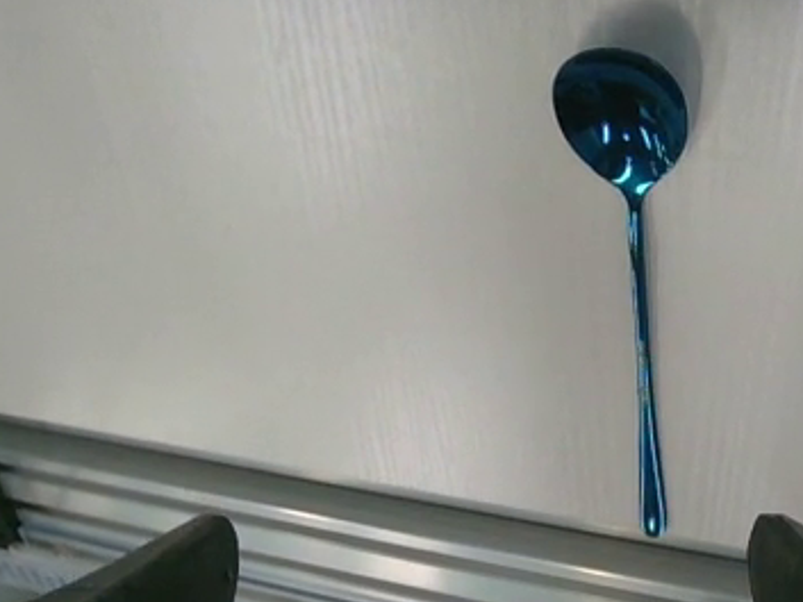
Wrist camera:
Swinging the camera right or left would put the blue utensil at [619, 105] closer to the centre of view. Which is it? right
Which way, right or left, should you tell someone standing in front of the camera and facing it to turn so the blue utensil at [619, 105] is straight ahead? left
